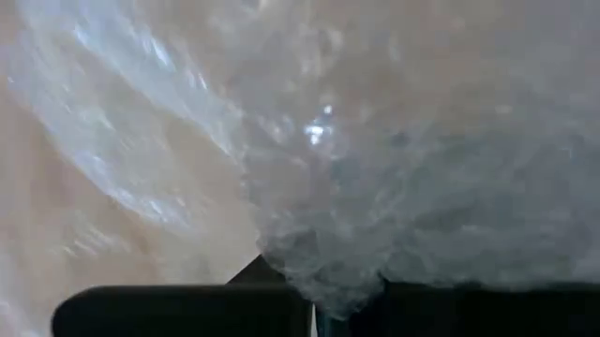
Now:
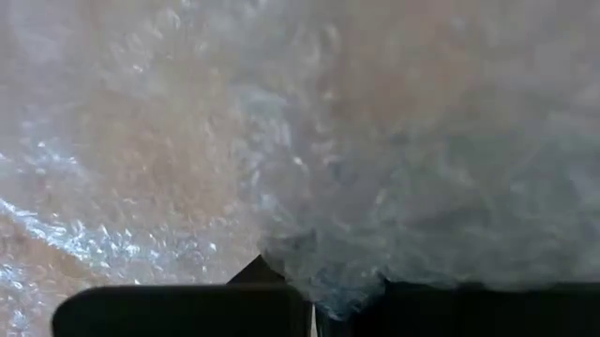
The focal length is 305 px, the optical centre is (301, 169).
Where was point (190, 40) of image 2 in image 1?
[166, 105]
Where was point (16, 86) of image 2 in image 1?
[48, 169]
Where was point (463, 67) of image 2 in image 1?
[365, 71]
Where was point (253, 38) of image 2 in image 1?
[209, 92]
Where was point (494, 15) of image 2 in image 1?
[374, 31]
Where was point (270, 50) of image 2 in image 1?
[222, 96]
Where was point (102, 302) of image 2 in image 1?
on the gripper
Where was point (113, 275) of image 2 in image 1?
hidden
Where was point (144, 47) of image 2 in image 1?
[134, 118]
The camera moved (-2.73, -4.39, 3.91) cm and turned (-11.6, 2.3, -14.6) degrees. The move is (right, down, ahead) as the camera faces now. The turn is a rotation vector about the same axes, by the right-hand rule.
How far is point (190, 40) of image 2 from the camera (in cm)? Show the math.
Match in image 1: (166, 105)
Lens distortion: small
Without the rotation = (166, 105) rotated by (11.6, -2.3, 14.6) degrees = (171, -3)
Shift in y = -3 - 40 = -43 px
Pixels from centre = -3 - 169 = -172 px
Depth = (focal length × move down - pixels from centre × move ahead) / shift = (305 × (-4.39) - (-172) × 3.91) / (-43) = (-1338.95 - (-672.52)) / (-43) = -666.43 / (-43) = 15.5 cm
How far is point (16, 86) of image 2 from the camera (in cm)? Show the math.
Match in image 1: (48, 169)
Lens distortion: small
Without the rotation = (48, 169) rotated by (11.6, -2.3, 14.6) degrees = (32, 34)
Shift in y = 34 - 86 = -52 px
Pixels from centre = 34 - 169 = -135 px
Depth = (focal length × move down - pixels from centre × move ahead) / shift = (305 × (-4.39) - (-135) × 3.91) / (-52) = (-1338.95 - (-527.85)) / (-52) = -811.1 / (-52) = 15.6 cm
